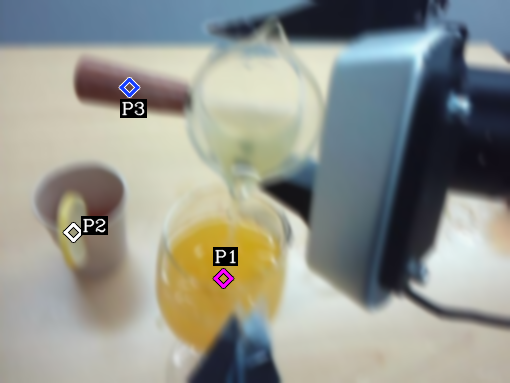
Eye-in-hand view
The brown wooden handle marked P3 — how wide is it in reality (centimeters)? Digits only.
1.6

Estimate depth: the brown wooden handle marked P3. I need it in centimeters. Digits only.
16.8

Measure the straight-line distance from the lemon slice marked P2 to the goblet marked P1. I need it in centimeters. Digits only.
15.4

